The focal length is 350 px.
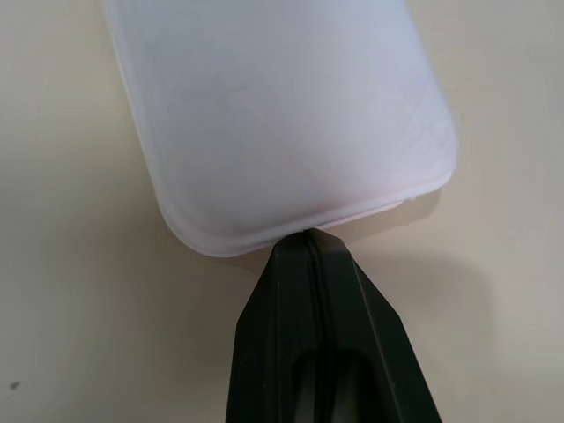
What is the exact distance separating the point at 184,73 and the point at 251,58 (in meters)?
0.017

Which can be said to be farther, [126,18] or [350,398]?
[126,18]

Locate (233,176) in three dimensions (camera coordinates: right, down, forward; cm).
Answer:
(-1.0, -0.8, 8.2)

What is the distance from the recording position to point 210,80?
0.280 feet

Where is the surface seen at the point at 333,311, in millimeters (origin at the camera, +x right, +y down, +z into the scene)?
(10, 18, 61)

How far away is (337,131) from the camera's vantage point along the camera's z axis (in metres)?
0.088

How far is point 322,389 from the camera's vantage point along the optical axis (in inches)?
2.41

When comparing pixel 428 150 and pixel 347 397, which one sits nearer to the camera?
pixel 347 397

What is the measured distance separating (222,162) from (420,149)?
0.054 metres

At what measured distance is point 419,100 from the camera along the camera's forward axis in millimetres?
96

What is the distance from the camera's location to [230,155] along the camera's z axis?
0.083m

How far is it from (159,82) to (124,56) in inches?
0.57

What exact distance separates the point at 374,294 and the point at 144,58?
78mm

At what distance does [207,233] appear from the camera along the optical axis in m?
0.081

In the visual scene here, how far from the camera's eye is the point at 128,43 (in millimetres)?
89

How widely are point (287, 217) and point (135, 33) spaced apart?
0.061 m

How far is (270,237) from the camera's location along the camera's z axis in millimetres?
80

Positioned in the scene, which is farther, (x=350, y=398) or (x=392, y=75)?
(x=392, y=75)

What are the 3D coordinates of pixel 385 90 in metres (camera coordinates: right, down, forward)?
(0.030, -0.033, 0.095)

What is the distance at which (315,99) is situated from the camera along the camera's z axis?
0.089 metres

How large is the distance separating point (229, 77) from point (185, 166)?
25mm
